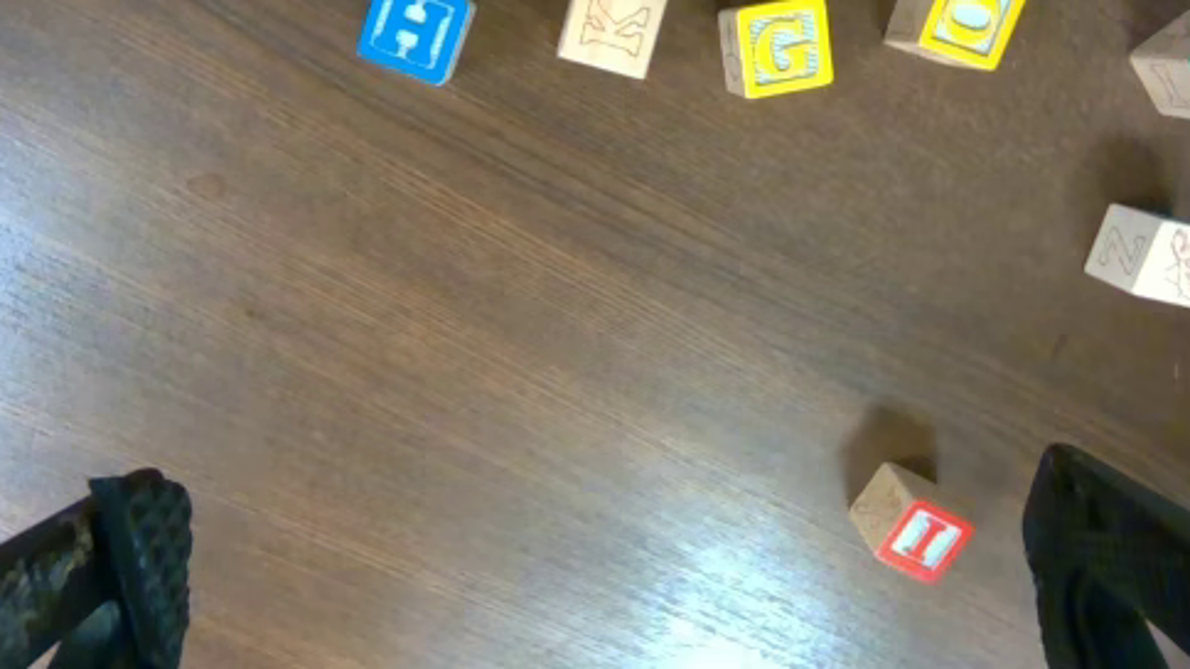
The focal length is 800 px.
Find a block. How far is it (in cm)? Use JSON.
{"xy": [962, 3], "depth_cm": 26.9}
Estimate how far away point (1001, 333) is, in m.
0.334
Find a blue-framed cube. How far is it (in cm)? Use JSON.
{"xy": [421, 15], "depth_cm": 26.2}
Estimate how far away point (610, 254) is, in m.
0.317
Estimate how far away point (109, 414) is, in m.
0.322
